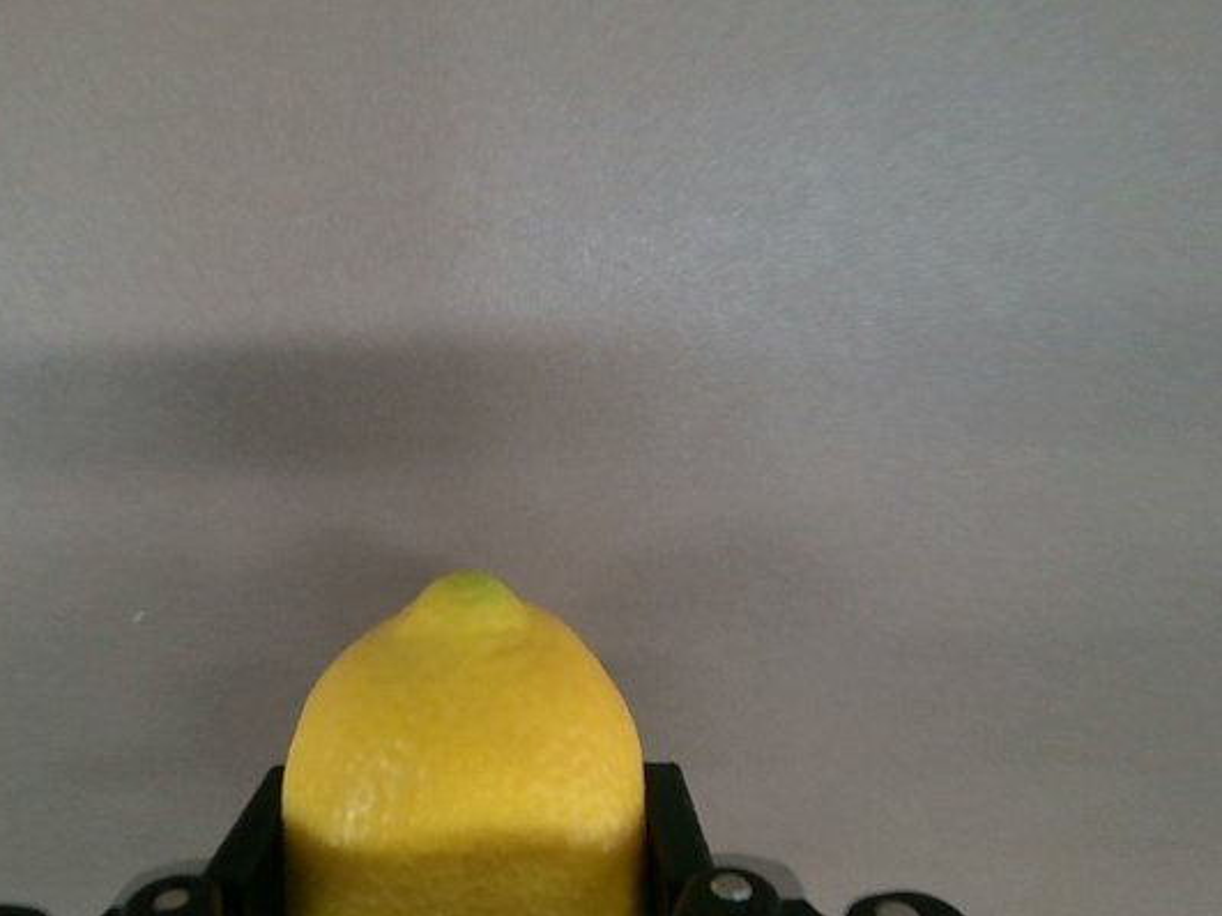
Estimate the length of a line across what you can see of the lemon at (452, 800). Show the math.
Actual size ~ 5.3 cm
Edges: (284, 800), (643, 800)
Size in pixels = 643 - 284 = 359 px
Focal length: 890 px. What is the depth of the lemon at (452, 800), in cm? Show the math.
Distance = focal length * actual size / size in pixels = 890 * 5.3 / 359 = 13.1 cm
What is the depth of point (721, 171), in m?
0.193
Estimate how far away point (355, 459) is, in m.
0.207
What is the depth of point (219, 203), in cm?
19.7
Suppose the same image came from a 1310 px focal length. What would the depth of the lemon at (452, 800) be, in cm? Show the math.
Distance = focal length * actual size / size in pixels = 1310 * 5.3 / 359 = 19.3 cm
